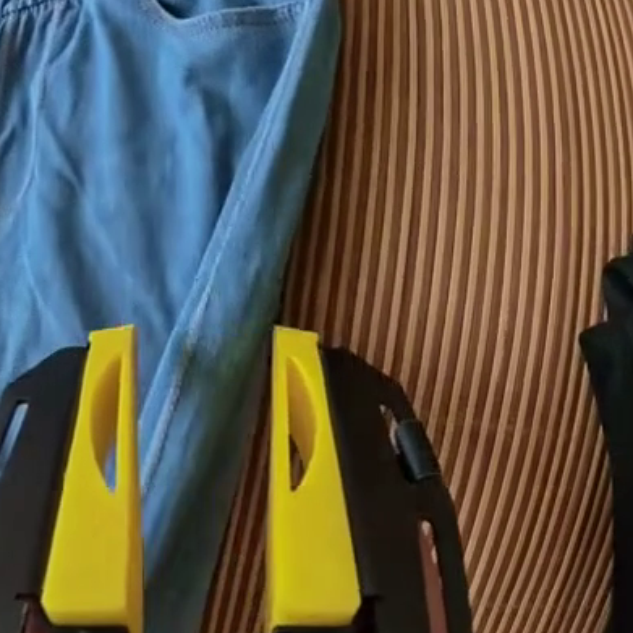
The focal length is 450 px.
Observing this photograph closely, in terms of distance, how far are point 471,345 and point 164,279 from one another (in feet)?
0.466

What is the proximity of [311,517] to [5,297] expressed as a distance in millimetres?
220

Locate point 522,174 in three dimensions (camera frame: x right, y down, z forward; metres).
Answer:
(0.098, -0.065, 0.201)

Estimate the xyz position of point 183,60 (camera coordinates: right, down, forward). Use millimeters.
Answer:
(-59, -128, 199)

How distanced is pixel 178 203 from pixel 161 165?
0.88 inches

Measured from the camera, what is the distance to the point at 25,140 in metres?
0.212

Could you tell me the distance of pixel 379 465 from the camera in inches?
3.30

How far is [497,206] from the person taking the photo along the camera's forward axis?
202 mm

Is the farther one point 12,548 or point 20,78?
point 20,78

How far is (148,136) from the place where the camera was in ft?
0.672

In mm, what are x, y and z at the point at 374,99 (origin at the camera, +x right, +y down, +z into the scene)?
(32, -103, 208)

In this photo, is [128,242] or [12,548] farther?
[128,242]

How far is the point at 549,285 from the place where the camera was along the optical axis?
0.199 m

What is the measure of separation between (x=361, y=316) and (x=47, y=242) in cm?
16.2

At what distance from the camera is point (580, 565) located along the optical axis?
0.196 m

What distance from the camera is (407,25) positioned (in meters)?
0.211

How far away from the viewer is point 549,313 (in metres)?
0.199

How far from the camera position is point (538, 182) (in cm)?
20.1

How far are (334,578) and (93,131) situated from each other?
0.232 m

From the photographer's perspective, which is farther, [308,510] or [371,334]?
[371,334]
